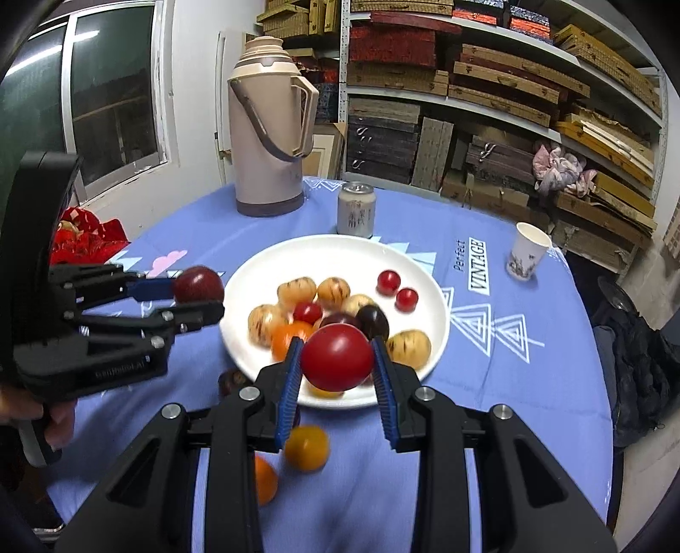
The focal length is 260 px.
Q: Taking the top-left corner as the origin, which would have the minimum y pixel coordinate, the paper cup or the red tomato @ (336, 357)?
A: The paper cup.
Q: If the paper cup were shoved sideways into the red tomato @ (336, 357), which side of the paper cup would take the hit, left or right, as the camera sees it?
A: Left.
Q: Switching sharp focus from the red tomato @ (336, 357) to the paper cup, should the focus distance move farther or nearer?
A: Farther.
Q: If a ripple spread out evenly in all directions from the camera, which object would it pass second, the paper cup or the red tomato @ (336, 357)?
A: The paper cup.
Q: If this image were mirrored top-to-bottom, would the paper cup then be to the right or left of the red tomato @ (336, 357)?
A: Right.
